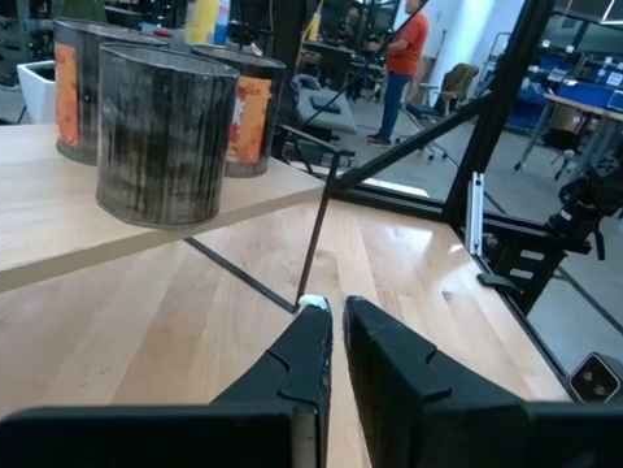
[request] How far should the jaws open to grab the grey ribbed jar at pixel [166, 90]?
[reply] That'd be about 7.0 centimetres.
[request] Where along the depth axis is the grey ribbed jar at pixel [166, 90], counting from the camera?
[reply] I'd say 21.5 centimetres.
